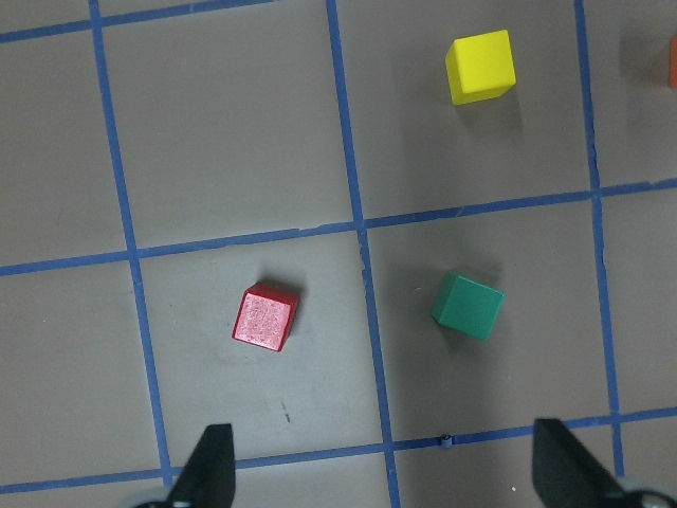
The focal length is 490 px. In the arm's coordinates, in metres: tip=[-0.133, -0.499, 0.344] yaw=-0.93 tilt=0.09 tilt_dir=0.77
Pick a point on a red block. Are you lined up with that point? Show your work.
Red block: pixel (267, 312)
Where the gripper would land: (360, 302)
Offset right in the image ≈ -0.089 m
Offset up in the image ≈ -0.002 m
Image right, in the arm's axes = (cos(yaw), sin(yaw)) = (cos(-0.93), sin(-0.93)) = (0.598, -0.802)
Image up, in the arm's axes = (-sin(yaw), cos(yaw)) = (0.802, 0.598)
Move = offset right × image right + offset up × image up = -0.089 × (0.598, -0.802) + (-0.002) × (0.802, 0.598) = (-0.055, 0.070) m
Goal = tip + move = (-0.133, -0.499) + (-0.055, 0.070) = (-0.188, -0.429) m
Distance to move = √((-0.055)² + 0.070²) = 0.089 m
Lined up (within 0.02 m)? 0.089 ≥ 0.02, so no
